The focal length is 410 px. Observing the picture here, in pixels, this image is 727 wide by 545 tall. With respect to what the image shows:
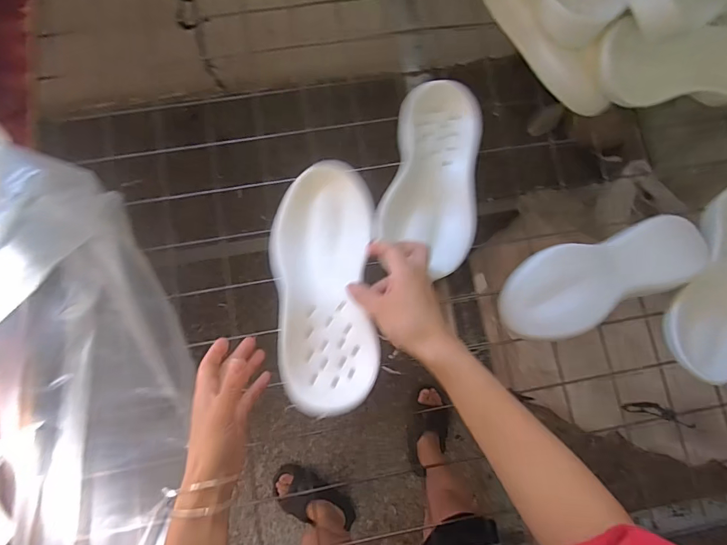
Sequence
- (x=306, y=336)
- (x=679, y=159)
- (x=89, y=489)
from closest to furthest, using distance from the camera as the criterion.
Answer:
(x=306, y=336) → (x=89, y=489) → (x=679, y=159)

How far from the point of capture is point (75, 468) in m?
0.47

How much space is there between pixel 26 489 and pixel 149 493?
12.0 centimetres

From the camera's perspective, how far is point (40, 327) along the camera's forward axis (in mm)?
481

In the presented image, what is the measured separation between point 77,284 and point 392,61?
1.716 ft

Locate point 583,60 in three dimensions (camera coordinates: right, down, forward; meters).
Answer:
(0.290, -0.279, 0.532)

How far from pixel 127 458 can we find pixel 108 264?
0.23 m

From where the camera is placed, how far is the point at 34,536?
1.438ft

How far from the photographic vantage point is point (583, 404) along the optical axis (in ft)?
2.72

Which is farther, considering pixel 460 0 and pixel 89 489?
pixel 460 0

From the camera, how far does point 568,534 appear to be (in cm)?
29.9

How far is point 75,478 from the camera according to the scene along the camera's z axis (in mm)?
466

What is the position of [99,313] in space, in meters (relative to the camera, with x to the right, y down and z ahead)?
(-0.323, 0.051, 0.510)

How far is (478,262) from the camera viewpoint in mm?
1070

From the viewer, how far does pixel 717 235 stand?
0.52 metres

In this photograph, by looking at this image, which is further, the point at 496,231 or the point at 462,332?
the point at 496,231

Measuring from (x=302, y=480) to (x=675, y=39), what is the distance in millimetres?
1248

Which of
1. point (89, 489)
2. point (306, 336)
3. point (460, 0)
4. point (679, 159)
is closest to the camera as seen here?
point (306, 336)

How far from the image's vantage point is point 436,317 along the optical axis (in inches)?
14.42

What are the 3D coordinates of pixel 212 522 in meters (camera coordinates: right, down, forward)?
(-0.124, 0.206, 0.341)

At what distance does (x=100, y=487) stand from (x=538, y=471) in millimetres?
485

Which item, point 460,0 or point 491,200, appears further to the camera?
point 491,200

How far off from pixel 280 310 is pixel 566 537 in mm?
314
